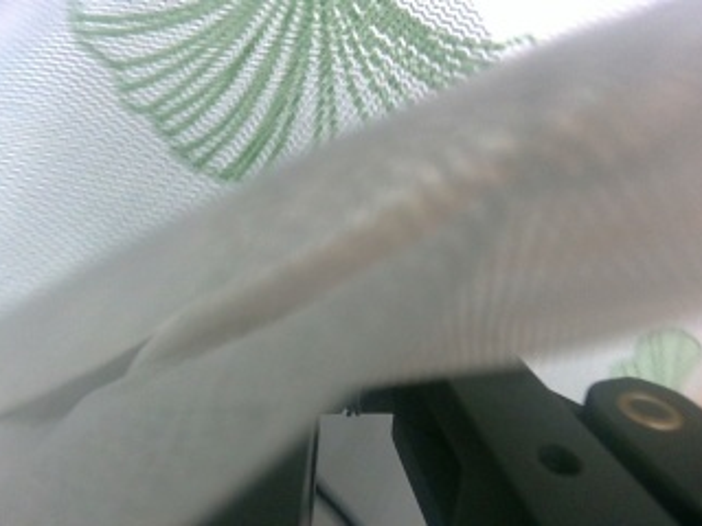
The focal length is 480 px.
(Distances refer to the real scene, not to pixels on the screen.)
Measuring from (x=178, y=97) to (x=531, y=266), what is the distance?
0.13 m

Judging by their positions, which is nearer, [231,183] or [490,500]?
[490,500]

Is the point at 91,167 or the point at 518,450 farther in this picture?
the point at 91,167

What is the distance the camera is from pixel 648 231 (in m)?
0.11

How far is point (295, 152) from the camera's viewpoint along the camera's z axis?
5.80 inches

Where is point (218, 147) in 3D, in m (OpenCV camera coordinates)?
(-0.044, -0.038, 0.155)

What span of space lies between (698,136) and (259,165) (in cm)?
11.3

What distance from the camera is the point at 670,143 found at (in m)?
0.12

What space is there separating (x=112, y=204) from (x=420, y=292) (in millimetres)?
113

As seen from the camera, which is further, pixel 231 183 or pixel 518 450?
pixel 231 183

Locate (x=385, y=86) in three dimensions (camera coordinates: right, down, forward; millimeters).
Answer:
(10, -55, 151)

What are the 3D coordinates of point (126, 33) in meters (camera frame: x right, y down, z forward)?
(-0.081, -0.082, 0.163)

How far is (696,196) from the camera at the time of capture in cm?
11.1

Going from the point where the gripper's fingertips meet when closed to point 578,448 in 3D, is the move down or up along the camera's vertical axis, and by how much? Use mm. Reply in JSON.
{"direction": "down", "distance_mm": 24}

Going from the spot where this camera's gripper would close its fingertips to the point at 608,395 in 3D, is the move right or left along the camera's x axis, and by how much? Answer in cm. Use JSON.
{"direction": "right", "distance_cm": 3.6}

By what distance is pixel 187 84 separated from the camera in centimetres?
16.0

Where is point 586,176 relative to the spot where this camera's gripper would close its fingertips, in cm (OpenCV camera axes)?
(5.8, -1.5, 0.4)

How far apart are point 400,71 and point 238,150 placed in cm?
5.7

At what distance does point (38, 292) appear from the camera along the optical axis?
0.469ft

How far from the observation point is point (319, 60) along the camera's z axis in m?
0.16

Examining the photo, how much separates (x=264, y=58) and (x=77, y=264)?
9.3 centimetres

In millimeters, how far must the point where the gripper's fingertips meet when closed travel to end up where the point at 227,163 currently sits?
64

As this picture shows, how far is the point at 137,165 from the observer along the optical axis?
6.19 inches

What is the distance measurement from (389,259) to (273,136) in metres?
0.07

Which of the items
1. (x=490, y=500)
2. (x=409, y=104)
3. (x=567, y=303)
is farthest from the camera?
(x=409, y=104)

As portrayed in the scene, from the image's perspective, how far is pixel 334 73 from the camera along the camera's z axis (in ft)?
0.51

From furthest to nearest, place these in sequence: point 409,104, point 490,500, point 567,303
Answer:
point 409,104 > point 567,303 > point 490,500
